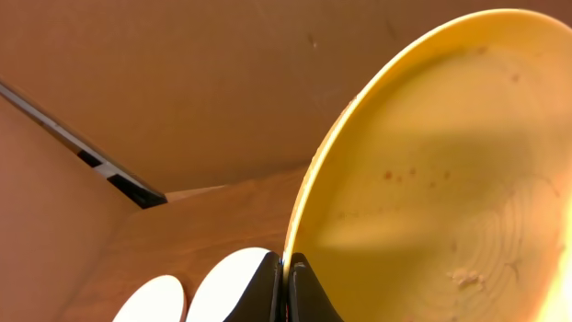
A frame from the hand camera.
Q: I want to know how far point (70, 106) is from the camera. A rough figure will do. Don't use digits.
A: sixty-eight centimetres
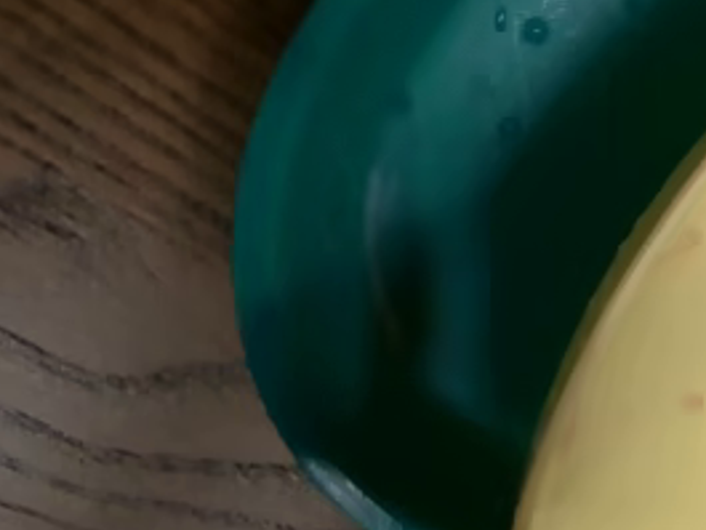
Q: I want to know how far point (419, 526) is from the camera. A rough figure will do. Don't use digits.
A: eleven centimetres
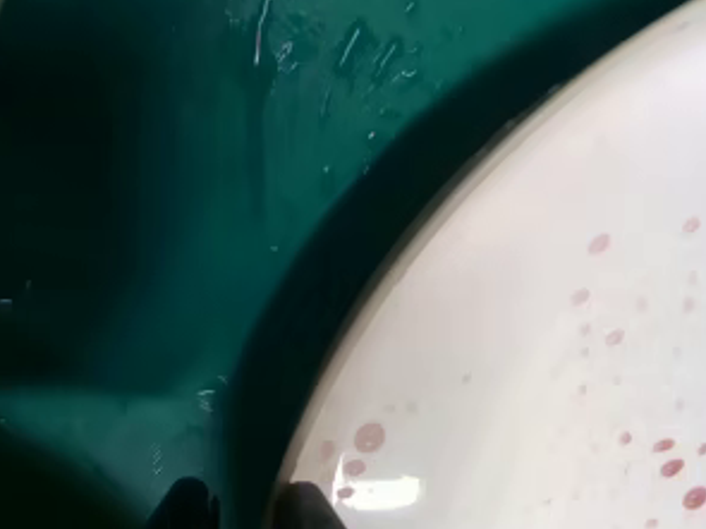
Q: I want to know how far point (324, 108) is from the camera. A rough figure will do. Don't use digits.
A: ten centimetres
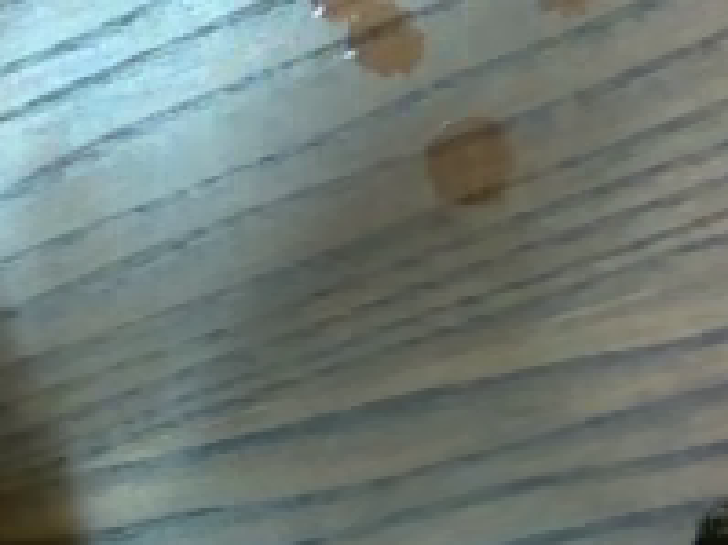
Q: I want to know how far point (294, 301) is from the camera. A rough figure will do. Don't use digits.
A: twenty centimetres
